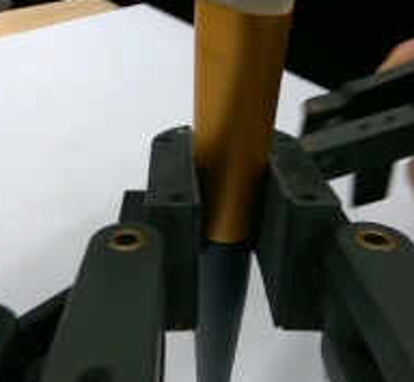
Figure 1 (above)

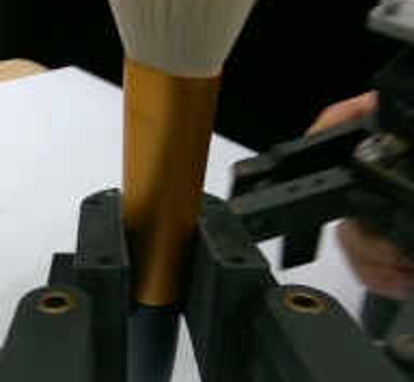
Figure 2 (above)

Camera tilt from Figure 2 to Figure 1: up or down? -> down
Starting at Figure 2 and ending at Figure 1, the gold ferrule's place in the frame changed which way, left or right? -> right
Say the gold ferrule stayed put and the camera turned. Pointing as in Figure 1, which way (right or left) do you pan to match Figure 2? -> right
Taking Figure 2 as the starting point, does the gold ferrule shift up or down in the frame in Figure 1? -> up
